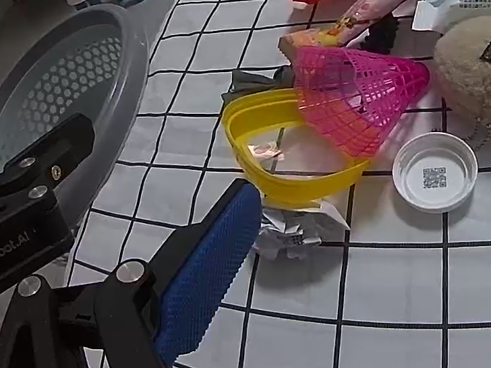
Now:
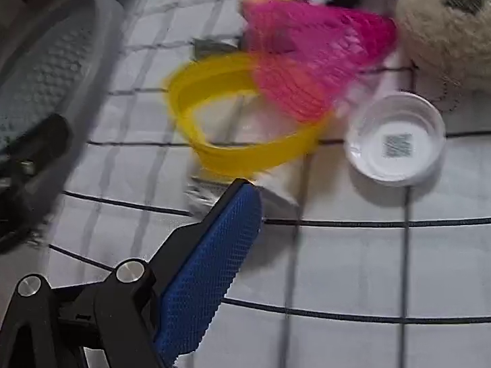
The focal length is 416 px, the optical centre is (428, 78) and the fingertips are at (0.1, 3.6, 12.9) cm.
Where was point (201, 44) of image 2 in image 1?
[237, 75]
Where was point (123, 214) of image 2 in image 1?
[157, 233]
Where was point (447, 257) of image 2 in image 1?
[481, 272]
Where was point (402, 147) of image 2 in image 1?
[438, 179]
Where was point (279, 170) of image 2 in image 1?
[331, 198]
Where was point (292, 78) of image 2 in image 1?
[337, 114]
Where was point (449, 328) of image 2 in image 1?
[483, 331]
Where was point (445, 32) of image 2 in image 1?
[482, 84]
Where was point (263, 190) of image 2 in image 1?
[323, 215]
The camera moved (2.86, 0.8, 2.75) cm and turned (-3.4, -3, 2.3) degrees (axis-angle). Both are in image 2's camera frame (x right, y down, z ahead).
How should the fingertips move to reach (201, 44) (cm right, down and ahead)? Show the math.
Match in image 1: (237, 75)
Lens distortion: too large to triangulate
Depth by eye ~ 21.7 cm
Right of the camera ~ -13.3 cm
Down from the camera ~ -2.0 cm
Offset = (right, down, depth) - fingertips = (-13.3, -2.0, 21.7) - (0.1, 3.6, 12.9) = (-13.4, -5.6, 8.8) cm
If I closed now, would that point be between the fingertips? no
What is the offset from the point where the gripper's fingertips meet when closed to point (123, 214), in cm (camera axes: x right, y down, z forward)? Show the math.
Match in image 1: (157, 233)
Lens distortion: too large to triangulate
Depth by eye ~ 17.5 cm
Right of the camera ~ -16.9 cm
Down from the camera ~ 7.6 cm
Offset = (right, down, depth) - fingertips = (-16.9, 7.6, 17.5) - (0.1, 3.6, 12.9) = (-17.0, 4.0, 4.6) cm
If I closed now, would that point be between the fingertips? no
